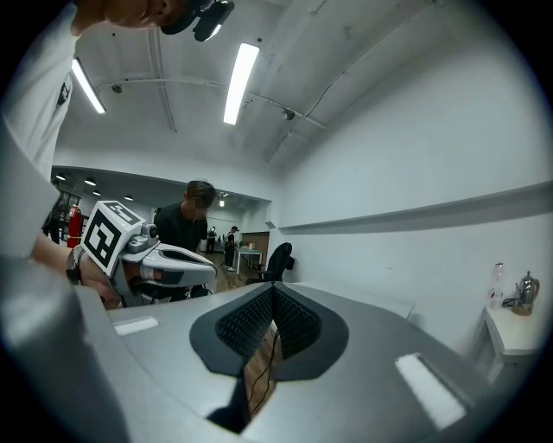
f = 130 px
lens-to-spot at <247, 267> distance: 468 cm.
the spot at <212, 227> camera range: 527 cm.
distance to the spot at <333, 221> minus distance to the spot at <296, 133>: -45 cm.
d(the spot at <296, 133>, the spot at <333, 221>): 171 cm.
